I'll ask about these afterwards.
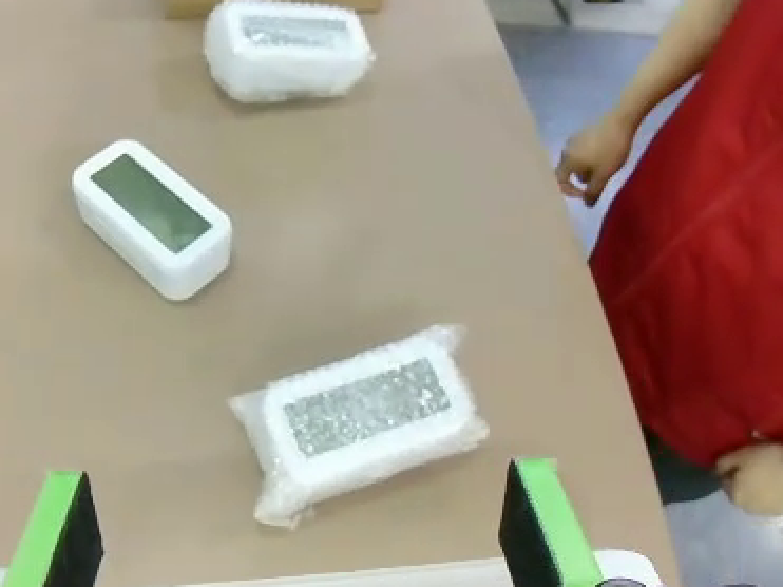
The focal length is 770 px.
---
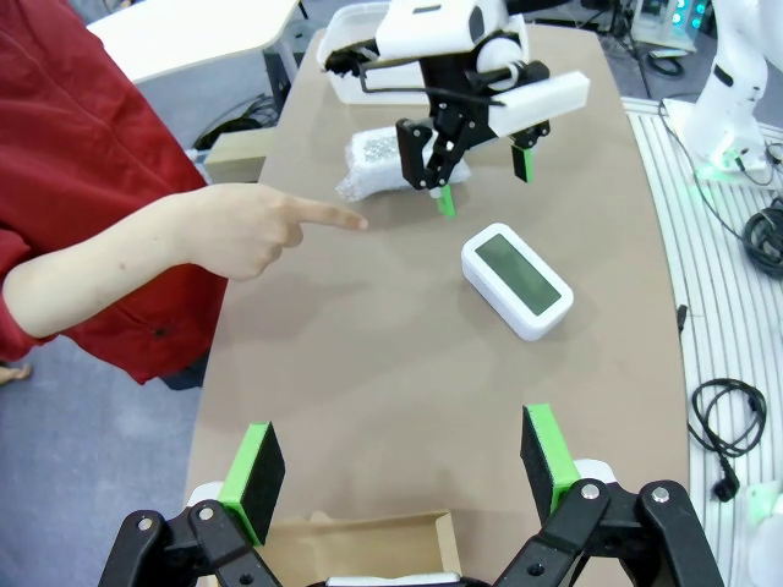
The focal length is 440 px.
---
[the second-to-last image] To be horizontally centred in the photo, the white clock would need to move right.
